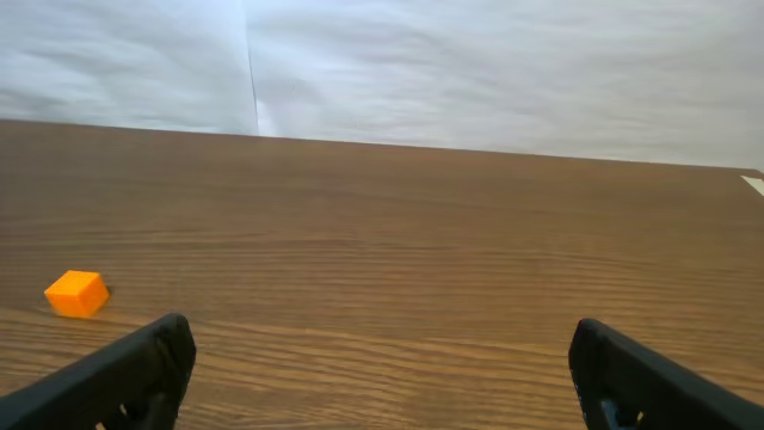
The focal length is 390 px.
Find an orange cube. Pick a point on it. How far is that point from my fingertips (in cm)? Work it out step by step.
Where the fingertips would meet: at (381, 339), depth ≈ 9.9 cm
Orange cube: at (78, 293), depth ≈ 30.5 cm
Forward = object depth - fingertip depth = 30.5 - 9.9 = 20.6 cm
Right of the fingertips ≈ -23.8 cm
Down from the fingertips ≈ 2.8 cm
Distance = √(forward² + right² + down²) = √(20.6² + (-23.8)² + 2.8²) = 31.6 cm
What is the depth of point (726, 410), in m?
0.06
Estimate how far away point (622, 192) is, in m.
0.53
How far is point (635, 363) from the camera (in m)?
0.08
